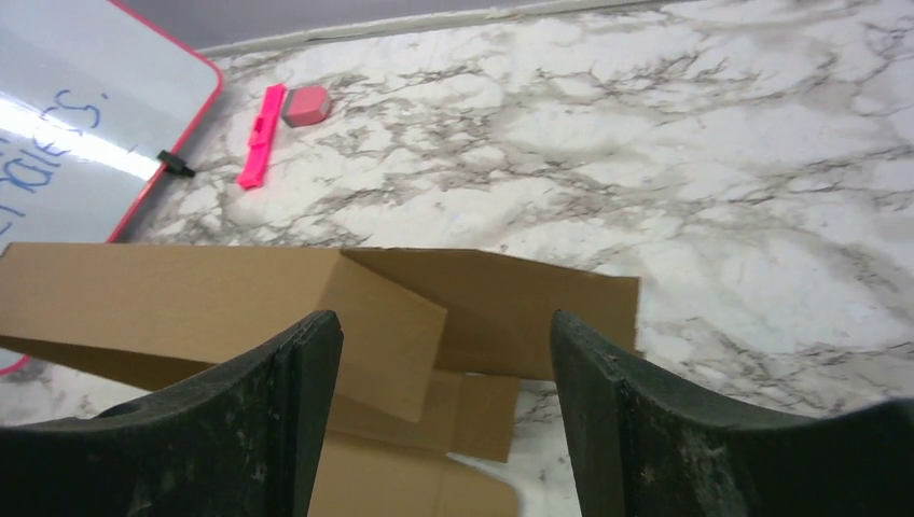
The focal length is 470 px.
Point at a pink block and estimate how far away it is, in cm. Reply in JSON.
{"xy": [306, 110], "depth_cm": 53.1}
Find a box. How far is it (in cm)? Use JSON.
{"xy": [138, 312], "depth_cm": 22.7}
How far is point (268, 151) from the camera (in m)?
0.54
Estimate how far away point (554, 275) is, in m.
0.18
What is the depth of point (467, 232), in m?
0.41
